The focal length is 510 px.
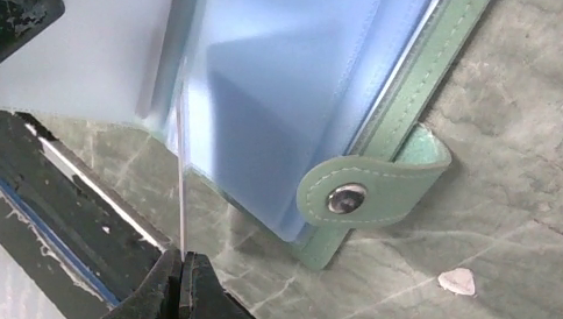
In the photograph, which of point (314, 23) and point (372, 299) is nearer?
point (314, 23)

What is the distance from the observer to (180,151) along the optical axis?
0.193m

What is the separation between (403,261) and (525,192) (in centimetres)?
4.1

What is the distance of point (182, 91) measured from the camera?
0.181 metres

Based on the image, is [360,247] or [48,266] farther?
[48,266]

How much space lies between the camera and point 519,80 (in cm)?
13.0

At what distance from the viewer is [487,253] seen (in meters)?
0.146

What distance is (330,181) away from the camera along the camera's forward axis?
0.401 feet

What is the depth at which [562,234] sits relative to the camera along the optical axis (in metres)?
0.134

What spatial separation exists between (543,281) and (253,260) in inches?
3.91

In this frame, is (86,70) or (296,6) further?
(86,70)

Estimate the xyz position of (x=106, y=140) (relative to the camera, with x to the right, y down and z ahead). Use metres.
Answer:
(-0.083, -0.009, 0.233)

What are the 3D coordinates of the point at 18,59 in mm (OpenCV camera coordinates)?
(-86, -33, 158)

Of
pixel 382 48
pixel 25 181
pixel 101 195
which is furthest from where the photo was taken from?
pixel 25 181

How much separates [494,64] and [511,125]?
15 millimetres

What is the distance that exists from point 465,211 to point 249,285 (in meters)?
0.094

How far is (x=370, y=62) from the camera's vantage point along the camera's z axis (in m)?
0.142

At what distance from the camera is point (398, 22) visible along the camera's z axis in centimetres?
13.6

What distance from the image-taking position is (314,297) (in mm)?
186

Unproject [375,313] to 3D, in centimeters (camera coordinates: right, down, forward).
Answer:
(3.1, 5.2, 17.3)

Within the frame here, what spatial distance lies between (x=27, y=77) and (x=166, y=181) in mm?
74

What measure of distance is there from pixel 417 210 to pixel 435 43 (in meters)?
0.047

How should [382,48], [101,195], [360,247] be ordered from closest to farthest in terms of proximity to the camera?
[382,48] < [360,247] < [101,195]
